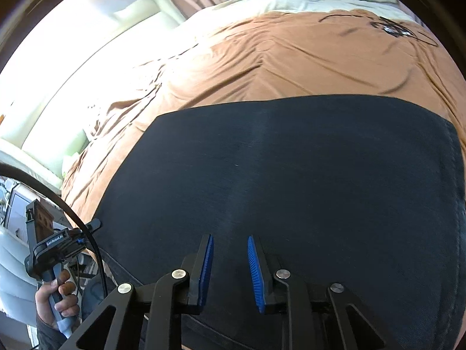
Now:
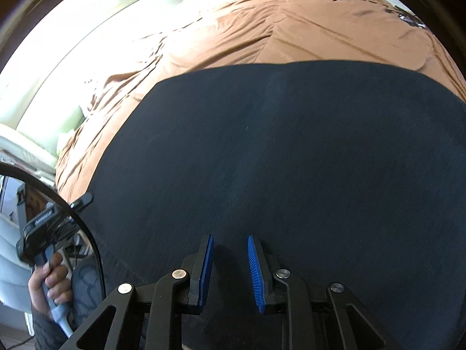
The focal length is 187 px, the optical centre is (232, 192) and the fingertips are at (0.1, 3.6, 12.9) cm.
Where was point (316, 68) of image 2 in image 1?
[299, 102]
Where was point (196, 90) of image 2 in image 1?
[194, 128]
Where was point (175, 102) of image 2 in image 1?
[175, 138]
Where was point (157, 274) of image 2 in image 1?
[159, 277]
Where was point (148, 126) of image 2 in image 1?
[152, 159]
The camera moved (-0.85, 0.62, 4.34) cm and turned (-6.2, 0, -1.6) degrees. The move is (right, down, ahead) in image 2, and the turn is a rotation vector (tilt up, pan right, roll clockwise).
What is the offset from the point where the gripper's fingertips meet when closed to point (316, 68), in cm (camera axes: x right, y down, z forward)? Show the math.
Match in image 1: (299, 102)
Lens distortion: too large to triangulate
Estimated depth ≈ 16.5 cm
Right of the camera ≈ 9.8 cm
Down from the camera ≈ -14.5 cm
Offset = (right, down, depth) - fingertips = (9.8, -14.5, 16.5) - (0.1, 3.6, 12.9) = (9.7, -18.1, 3.6) cm
If I closed now, would that point be between the fingertips? no
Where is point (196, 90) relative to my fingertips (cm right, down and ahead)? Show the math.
Match in image 1: (194, 128)
Lens distortion: too large to triangulate
Estimated depth ≈ 22.4 cm
Right of the camera ≈ -4.8 cm
Down from the camera ≈ -13.9 cm
Offset = (right, down, depth) - fingertips = (-4.8, -13.9, 22.4) - (0.1, 3.6, 12.9) = (-4.9, -17.5, 9.5) cm
If I closed now, would that point be between the fingertips? no
